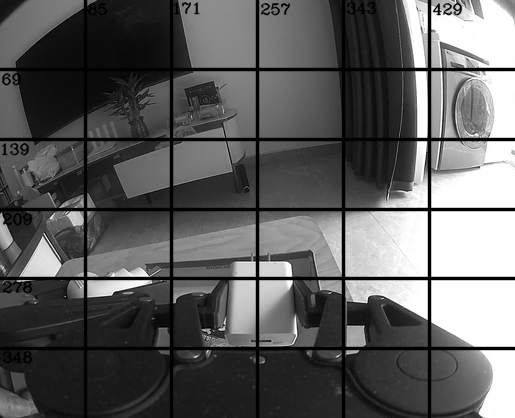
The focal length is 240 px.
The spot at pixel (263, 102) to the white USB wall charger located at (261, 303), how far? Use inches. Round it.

57 in

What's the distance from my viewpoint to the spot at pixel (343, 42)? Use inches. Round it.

37 in

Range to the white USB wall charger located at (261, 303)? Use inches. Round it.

4 in

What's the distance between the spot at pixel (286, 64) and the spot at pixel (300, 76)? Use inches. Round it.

5 in

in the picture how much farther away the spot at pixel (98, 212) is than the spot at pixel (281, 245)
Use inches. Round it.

33 in

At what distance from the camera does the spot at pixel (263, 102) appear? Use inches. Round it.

52 in

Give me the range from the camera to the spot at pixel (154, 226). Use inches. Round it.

47 in

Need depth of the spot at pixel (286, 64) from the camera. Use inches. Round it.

46 in

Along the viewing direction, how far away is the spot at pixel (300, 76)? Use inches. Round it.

48 in

